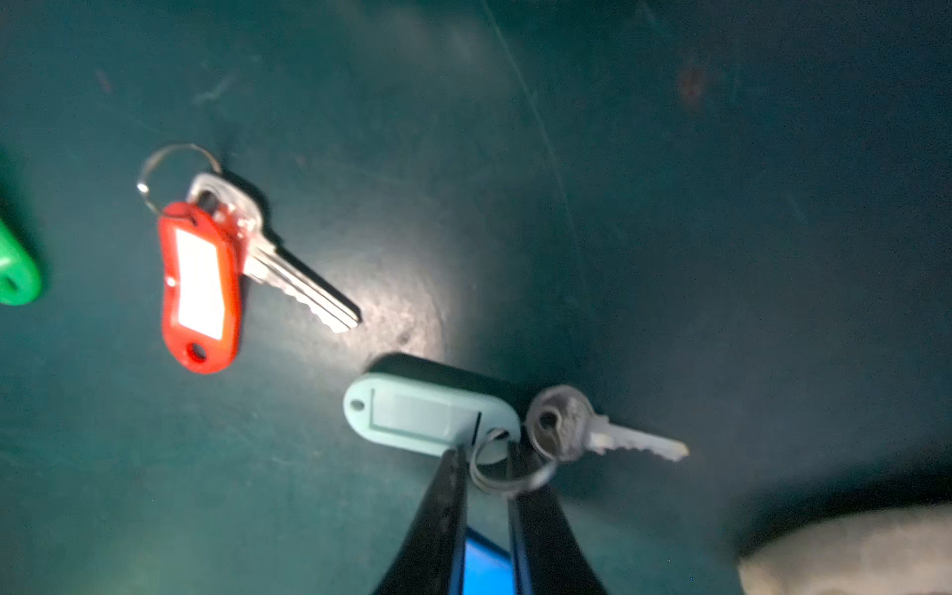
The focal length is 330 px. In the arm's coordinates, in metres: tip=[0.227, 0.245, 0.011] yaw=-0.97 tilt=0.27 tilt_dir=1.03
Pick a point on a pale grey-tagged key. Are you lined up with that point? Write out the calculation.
Pale grey-tagged key: at (427, 416)
Going straight down, the gripper lands at: (491, 481)
Error right in the image ≈ -0.018 m
Error up in the image ≈ 0.017 m
Image right, in the arm's axes = (cos(yaw), sin(yaw)) = (cos(-0.97), sin(-0.97)) = (0.565, -0.825)
Image up, in the arm's axes = (-sin(yaw), cos(yaw)) = (0.825, 0.565)
Move = error right × image right + error up × image up = -0.018 × (0.565, -0.825) + 0.017 × (0.825, 0.565) = (0.004, 0.024) m
New position = tip + move = (0.227, 0.245) + (0.004, 0.024) = (0.231, 0.269) m
Length of the move = √(0.004² + 0.024²) = 0.024 m
Lined up (within 0.02 m)? 0.024 ≥ 0.02, so no
